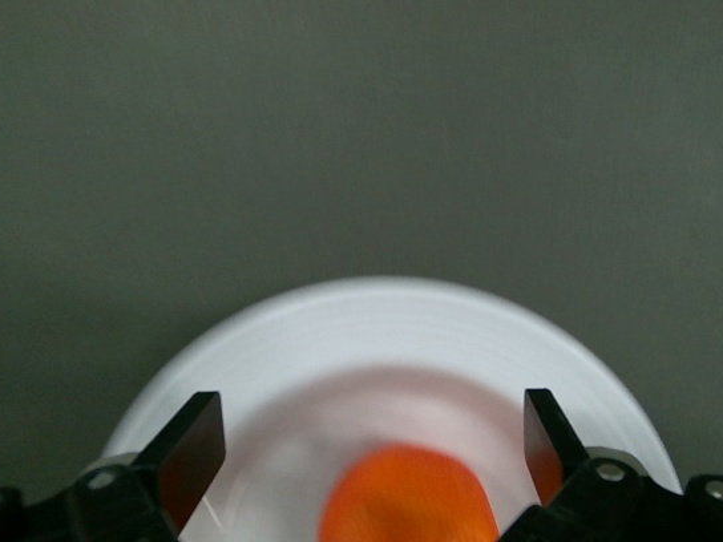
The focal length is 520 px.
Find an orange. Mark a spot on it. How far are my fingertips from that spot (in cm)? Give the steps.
Where the fingertips would meet: at (375, 423), depth ~ 16.4 cm
Orange: at (407, 497), depth ~ 19.5 cm
Ahead = object depth - fingertip depth = 19.5 - 16.4 = 3.1 cm
Right of the fingertips ~ 1.0 cm
Down from the fingertips ~ 4.0 cm
Straight-line distance = sqrt(ahead**2 + right**2 + down**2) = sqrt(3.1**2 + 1.0**2 + 4.0**2) = 5.2 cm
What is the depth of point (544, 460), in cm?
12.7
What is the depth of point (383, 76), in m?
0.218
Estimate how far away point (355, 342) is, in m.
0.191
